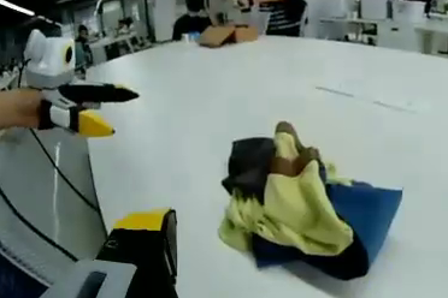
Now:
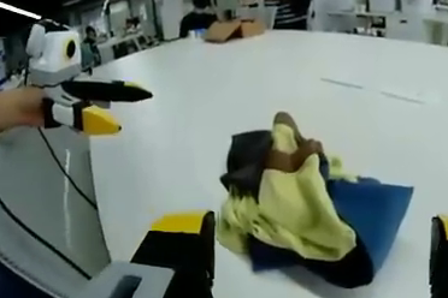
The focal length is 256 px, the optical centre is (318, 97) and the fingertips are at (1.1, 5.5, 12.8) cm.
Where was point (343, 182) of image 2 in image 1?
[339, 185]
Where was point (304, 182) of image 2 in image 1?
[305, 185]
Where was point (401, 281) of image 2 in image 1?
[391, 274]
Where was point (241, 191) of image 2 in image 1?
[245, 194]
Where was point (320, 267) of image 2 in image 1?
[320, 261]
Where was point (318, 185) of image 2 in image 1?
[318, 188]
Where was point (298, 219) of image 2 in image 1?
[300, 219]
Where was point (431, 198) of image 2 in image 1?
[421, 199]
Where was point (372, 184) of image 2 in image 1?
[365, 187]
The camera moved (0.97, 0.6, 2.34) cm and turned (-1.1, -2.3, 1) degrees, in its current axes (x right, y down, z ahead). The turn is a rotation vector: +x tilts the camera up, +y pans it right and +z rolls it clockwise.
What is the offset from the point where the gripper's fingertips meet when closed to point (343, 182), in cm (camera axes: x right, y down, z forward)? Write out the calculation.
Match in image 1: (339, 185)
Lens distortion: small
Without the rotation = (339, 185) rotated by (1.1, 2.3, -1) degrees = (351, 179)
Parallax in x = 351 - 343 = 8 px, too small to triangulate
Depth ≈ 21.9 cm
Right of the camera ≈ 2.2 cm
Down from the camera ≈ 7.5 cm
From the fingertips = (right, down, depth) - fingertips = (2.2, 7.5, 21.9) - (1.1, 5.5, 12.8) = (1.1, 2.0, 9.1) cm
Would closing now pinch that exact spot? no
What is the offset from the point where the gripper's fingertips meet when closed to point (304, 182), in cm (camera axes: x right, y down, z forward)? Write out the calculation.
Match in image 1: (305, 185)
Lens distortion: small
Without the rotation = (305, 185) rotated by (1.1, 2.3, -1) degrees = (317, 180)
Parallax in x = 317 - 304 = 13 px
Pixels from centre = 317 - 318 = -1 px
Depth = (focal length × move right - pixels from centre × move ahead) / parallax = (256 × 0.97 - (-1) × 2.34) / 13 = (248.32 - (-2.34)) / 13 = 250.66 / 13 = 19.3 cm
Right of the camera ≈ -1.1 cm
Down from the camera ≈ 6.6 cm
From the fingertips = (right, down, depth) - fingertips = (-1.1, 6.6, 19.3) - (1.1, 5.5, 12.8) = (-2.2, 1.1, 6.5) cm
Would closing now pinch that exact spot? no
